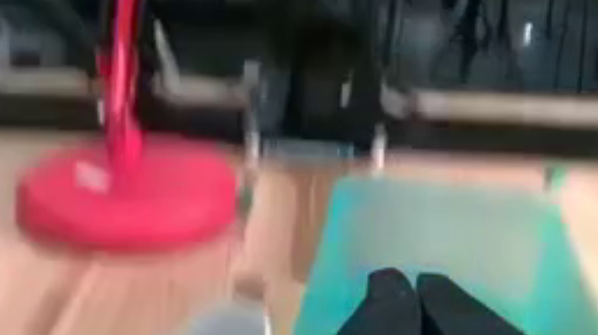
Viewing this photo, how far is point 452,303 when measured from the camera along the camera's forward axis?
3.61 inches

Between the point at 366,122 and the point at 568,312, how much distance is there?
32.1 cm

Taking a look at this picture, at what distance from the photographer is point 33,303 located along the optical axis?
1.393 ft

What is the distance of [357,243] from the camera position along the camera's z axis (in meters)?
0.436

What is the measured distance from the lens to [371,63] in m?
0.648

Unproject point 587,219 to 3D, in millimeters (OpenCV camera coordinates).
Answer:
(217, 39, 550)

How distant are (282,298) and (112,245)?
0.114 m

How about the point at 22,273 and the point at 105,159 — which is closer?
the point at 22,273

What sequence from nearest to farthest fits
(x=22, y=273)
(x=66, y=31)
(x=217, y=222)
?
1. (x=22, y=273)
2. (x=217, y=222)
3. (x=66, y=31)

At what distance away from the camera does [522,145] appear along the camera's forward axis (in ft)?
2.161

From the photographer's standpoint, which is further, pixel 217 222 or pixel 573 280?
pixel 217 222

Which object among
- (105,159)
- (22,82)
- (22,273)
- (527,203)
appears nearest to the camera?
(527,203)

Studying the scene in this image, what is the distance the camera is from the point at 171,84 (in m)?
0.803

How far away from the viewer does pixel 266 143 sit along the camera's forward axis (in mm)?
645

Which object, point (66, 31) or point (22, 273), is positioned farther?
point (66, 31)

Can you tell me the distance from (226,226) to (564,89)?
319.9 centimetres

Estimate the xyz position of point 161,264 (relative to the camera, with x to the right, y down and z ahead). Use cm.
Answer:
(-8.3, 5.9, 47.0)

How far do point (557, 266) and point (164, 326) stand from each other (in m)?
0.210

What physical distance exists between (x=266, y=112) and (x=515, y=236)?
0.295 metres

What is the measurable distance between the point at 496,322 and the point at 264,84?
2.030 feet

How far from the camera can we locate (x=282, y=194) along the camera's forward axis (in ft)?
1.884

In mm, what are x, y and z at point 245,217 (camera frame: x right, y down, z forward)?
(-36, 35, 534)

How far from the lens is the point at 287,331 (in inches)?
16.17
